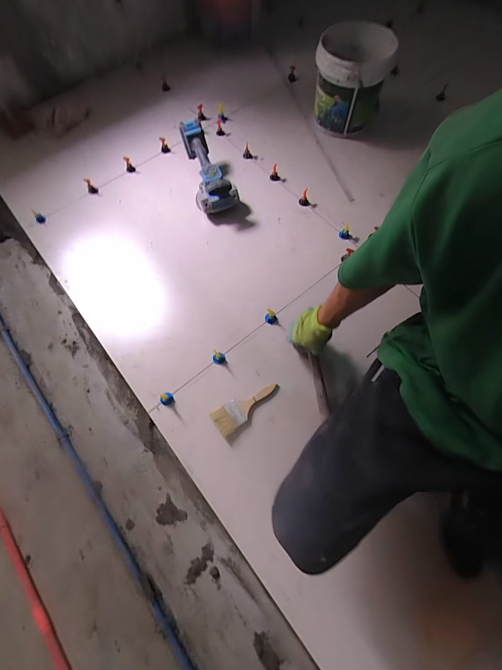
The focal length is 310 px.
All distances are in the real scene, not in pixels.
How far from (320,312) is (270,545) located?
1.670 ft

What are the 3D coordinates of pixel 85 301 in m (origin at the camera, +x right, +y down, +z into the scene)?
(-0.501, -0.101, 0.929)

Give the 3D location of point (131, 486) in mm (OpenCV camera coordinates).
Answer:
(-290, 369, 749)

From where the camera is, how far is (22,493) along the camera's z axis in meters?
0.744

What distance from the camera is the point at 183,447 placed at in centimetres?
74.4

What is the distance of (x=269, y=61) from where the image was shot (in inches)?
59.45

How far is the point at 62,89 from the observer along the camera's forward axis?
1.200 m

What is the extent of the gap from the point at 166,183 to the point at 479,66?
1.101 m

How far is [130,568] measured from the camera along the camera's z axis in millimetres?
685

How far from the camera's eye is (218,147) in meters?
1.078

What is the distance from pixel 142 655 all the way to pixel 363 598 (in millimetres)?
458

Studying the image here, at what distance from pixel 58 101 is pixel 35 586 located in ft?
5.277

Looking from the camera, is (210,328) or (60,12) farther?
(60,12)

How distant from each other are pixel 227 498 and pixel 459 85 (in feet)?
4.832

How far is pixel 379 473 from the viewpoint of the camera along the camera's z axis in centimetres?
42.7

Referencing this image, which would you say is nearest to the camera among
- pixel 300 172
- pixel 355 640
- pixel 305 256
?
pixel 355 640

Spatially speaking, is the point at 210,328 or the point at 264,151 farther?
the point at 264,151

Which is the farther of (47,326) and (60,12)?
(60,12)

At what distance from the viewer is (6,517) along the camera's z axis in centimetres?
72.0

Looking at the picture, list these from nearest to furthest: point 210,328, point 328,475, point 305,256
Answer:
point 328,475, point 210,328, point 305,256

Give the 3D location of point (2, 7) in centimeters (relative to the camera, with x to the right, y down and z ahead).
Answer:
(-88.8, -116.8, 109.9)

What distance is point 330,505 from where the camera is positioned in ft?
1.438

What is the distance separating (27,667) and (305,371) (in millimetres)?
864
